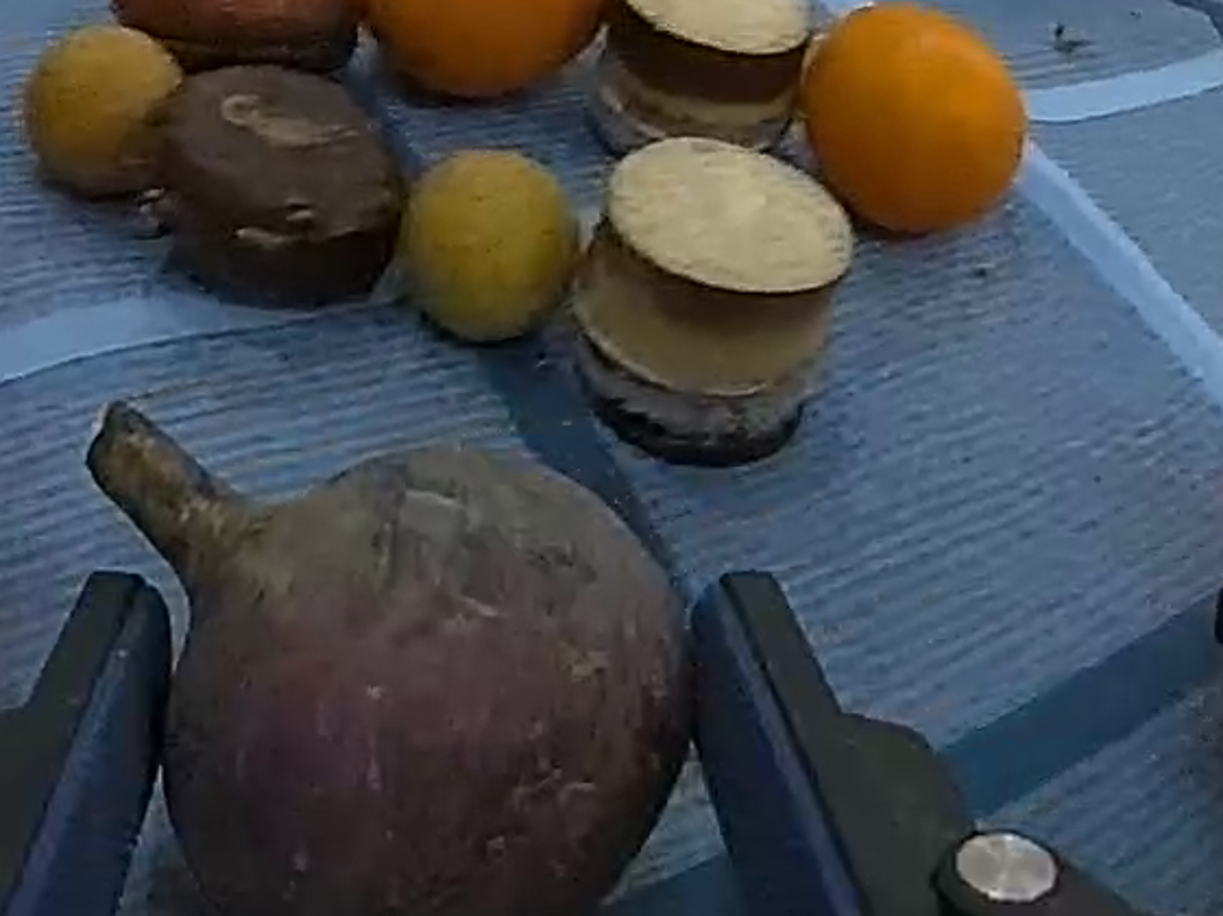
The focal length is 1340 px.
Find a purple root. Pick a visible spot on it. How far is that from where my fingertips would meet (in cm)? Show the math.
Where the fingertips would meet: at (417, 612), depth ~ 13.1 cm
Purple root: at (417, 712), depth ~ 9.5 cm
Ahead = object depth - fingertip depth = 9.5 - 13.1 = -3.6 cm
Right of the fingertips ~ 0.0 cm
Down from the fingertips ~ -0.2 cm
Straight-line distance = sqrt(ahead**2 + right**2 + down**2) = sqrt((-3.6)**2 + 0.0**2 + (-0.2)**2) = 3.6 cm
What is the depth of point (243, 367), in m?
0.18
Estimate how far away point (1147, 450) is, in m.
0.18
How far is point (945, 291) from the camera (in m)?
0.20
